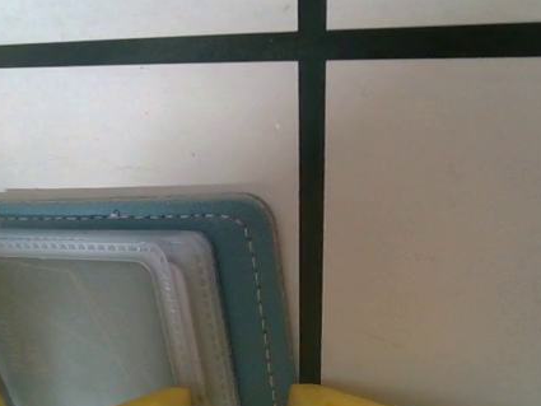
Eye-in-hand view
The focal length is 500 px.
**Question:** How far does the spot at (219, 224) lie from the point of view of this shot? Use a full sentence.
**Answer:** Along the camera's viewing axis, the spot at (219, 224) is 8.3 cm out.

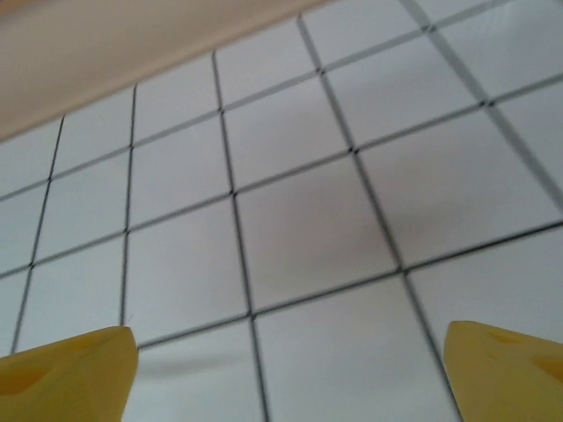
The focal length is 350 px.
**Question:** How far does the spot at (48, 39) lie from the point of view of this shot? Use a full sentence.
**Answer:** Along the camera's viewing axis, the spot at (48, 39) is 37.3 cm out.

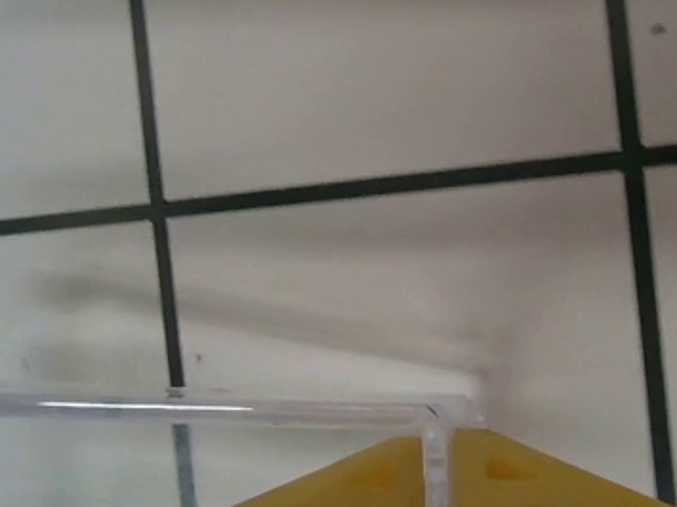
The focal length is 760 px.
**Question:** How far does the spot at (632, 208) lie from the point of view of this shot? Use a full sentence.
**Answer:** Along the camera's viewing axis, the spot at (632, 208) is 13.3 cm out.

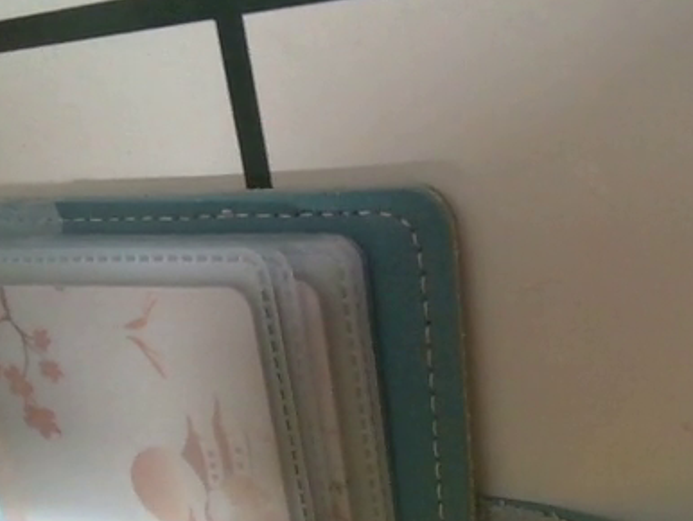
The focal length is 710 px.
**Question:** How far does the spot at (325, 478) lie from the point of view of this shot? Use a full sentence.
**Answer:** Along the camera's viewing axis, the spot at (325, 478) is 9.0 cm out.

